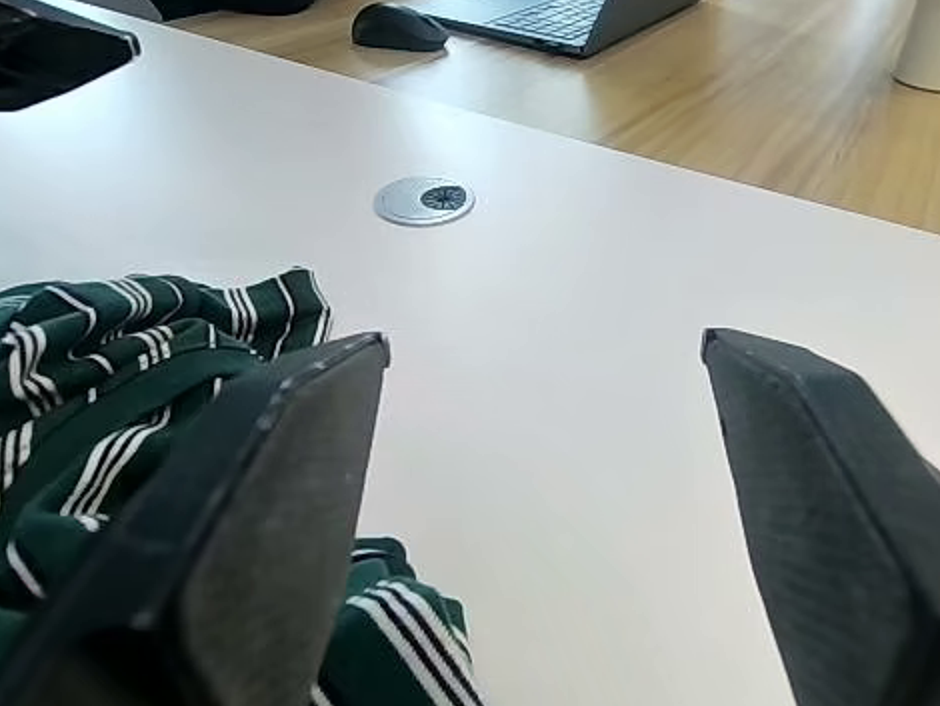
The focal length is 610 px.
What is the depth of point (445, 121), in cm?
47.0
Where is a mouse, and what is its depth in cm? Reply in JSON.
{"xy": [399, 25], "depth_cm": 61.2}
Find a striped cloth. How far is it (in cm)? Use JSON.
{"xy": [85, 371], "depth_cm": 21.2}
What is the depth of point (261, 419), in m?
0.066
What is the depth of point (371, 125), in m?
0.460
